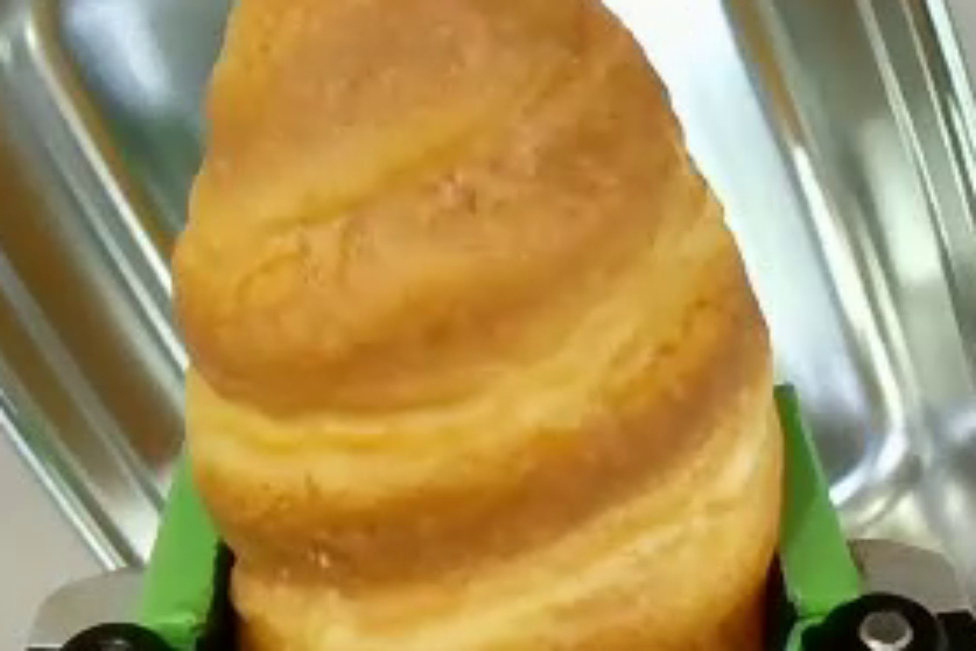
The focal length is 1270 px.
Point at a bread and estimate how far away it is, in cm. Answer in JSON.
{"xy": [477, 365], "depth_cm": 10.3}
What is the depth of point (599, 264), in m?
0.104
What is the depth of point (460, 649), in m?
0.104
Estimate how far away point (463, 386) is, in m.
0.103
